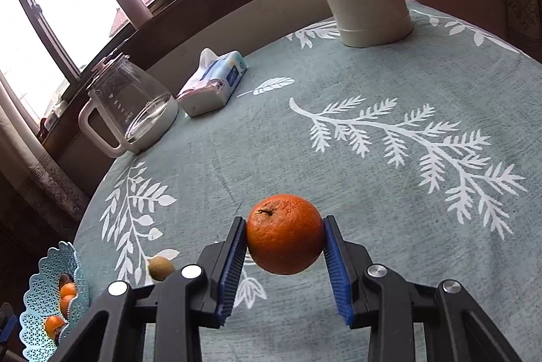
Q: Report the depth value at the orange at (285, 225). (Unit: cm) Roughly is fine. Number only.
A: 10
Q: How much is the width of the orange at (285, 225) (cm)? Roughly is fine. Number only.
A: 3
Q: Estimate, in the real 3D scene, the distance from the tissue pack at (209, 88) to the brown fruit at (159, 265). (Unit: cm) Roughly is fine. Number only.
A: 29
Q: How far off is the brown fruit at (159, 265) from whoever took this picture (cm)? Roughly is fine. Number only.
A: 20
